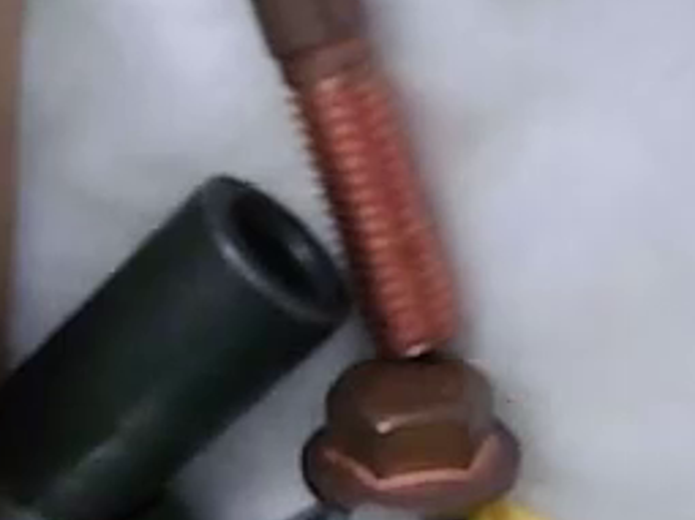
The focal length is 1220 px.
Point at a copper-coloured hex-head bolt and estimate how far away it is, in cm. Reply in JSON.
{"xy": [412, 439], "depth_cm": 11.3}
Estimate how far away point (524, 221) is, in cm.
12.9
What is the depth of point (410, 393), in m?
0.12
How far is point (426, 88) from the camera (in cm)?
12.6
